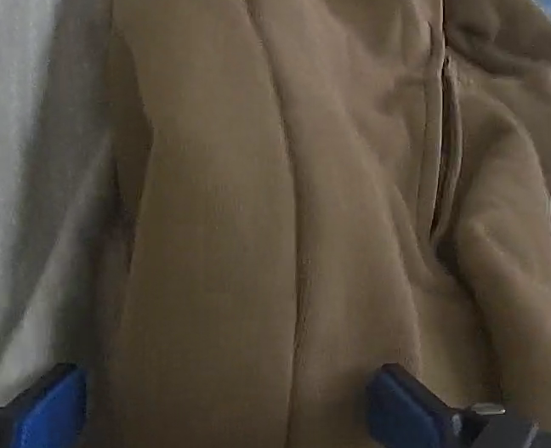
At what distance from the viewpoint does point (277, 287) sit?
0.15 m

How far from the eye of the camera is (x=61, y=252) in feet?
0.61

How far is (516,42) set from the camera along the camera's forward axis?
2.121 feet

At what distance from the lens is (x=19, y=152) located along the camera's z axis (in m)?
0.19

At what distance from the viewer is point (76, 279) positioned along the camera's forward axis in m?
0.19

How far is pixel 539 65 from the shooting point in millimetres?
642

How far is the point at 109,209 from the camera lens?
8.06 inches

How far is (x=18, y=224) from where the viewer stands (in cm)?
18.1

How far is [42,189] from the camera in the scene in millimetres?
193
